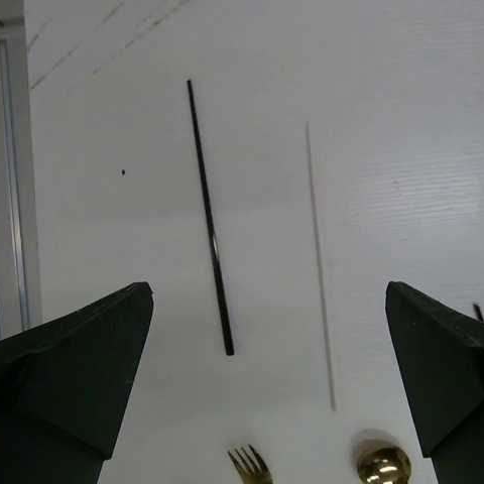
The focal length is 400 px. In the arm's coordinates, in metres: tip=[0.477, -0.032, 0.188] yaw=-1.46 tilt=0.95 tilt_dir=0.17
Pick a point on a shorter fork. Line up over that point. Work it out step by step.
Shorter fork: pixel (252, 469)
Spot straight below the gripper: (290, 280)
Gap right in the picture ≈ -0.033 m
Gap up in the picture ≈ -0.154 m
Picture right, in the arm's axes = (cos(yaw), sin(yaw)) = (cos(-1.46), sin(-1.46)) = (0.111, -0.994)
Picture up, in the arm's axes = (-sin(yaw), cos(yaw)) = (0.994, 0.111)
Move = gap right · picture right + gap up · picture up = -0.033 · (0.111, -0.994) + (-0.154) · (0.994, 0.111) = (-0.157, 0.016) m
Target = tip + move = (0.477, -0.032) + (-0.157, 0.016) = (0.320, -0.016) m
Length of the move = √((-0.157)² + 0.016²) = 0.158 m
Lined up before moving (within 0.02 m)? 0.158 ≥ 0.02, so no
